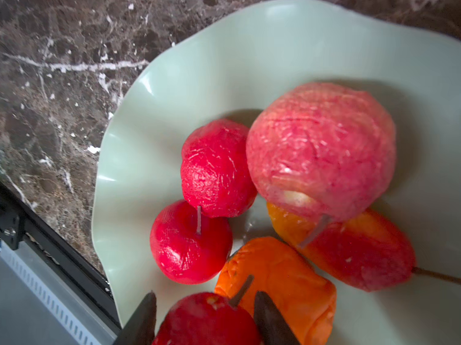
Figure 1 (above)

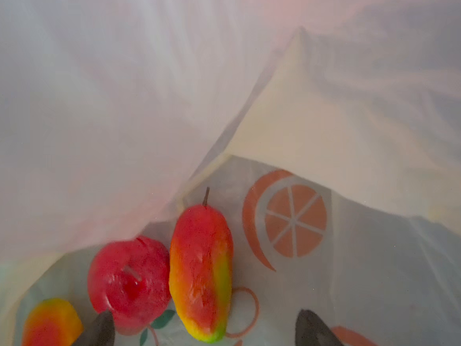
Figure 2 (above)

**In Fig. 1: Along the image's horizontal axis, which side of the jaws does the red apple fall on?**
right

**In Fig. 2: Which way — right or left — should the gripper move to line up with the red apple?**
left

